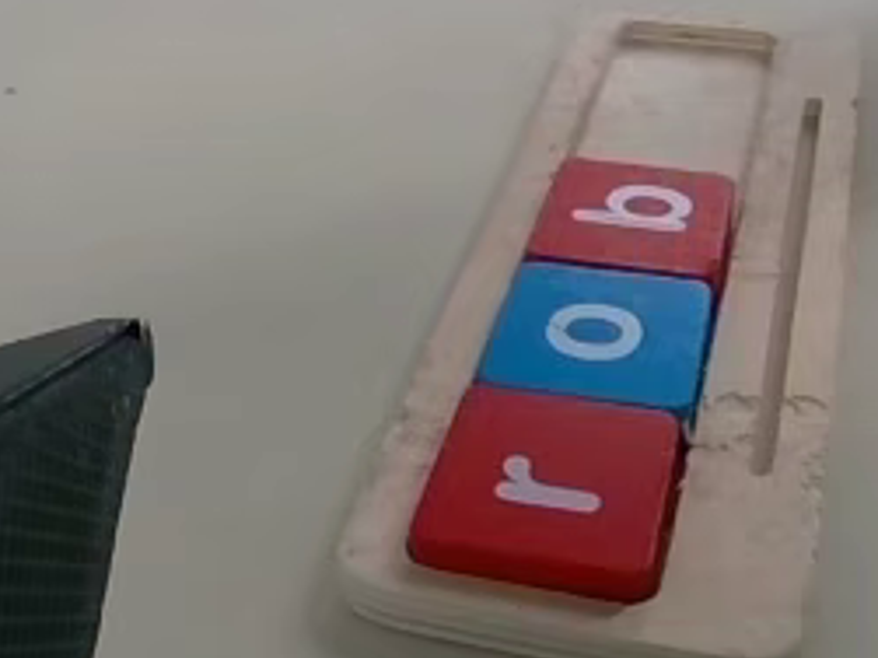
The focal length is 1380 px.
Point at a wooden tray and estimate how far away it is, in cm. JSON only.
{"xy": [746, 537], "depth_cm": 18.8}
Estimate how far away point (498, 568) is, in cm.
18.1
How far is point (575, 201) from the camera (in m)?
0.248
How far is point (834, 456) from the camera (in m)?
0.217
